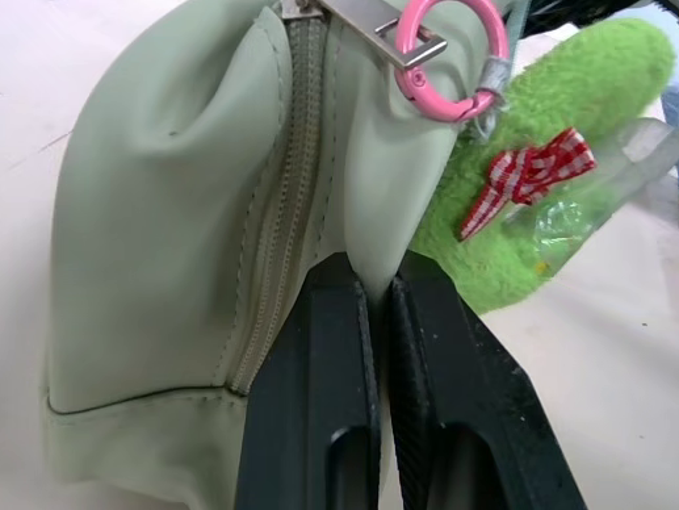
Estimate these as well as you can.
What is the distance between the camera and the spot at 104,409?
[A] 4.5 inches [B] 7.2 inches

[A] 4.5 inches

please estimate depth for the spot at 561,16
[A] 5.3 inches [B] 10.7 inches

[B] 10.7 inches

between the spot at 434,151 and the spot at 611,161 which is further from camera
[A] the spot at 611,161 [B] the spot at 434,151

[A] the spot at 611,161

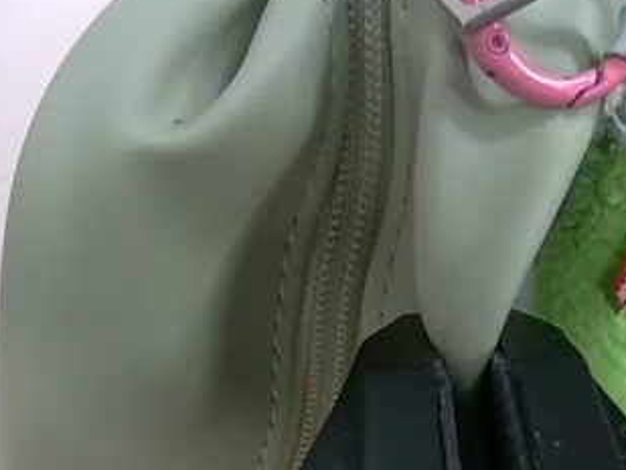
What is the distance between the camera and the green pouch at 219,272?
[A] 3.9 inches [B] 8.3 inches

[A] 3.9 inches

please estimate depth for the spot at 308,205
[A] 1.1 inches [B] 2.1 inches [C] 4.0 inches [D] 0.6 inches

[C] 4.0 inches

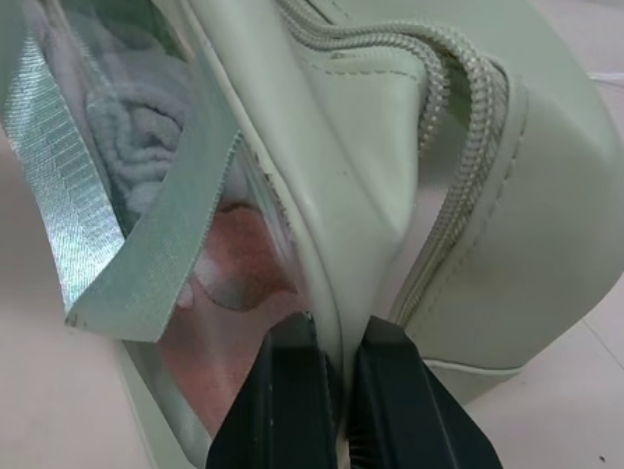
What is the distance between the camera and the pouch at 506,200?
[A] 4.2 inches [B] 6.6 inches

[A] 4.2 inches

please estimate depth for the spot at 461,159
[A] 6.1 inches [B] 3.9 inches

[B] 3.9 inches

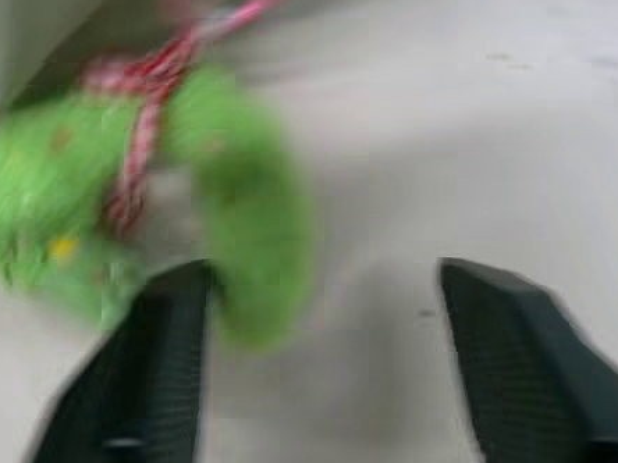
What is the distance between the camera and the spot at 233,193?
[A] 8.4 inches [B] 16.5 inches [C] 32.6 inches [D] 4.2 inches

[D] 4.2 inches

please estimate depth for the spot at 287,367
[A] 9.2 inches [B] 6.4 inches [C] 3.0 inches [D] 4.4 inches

[D] 4.4 inches

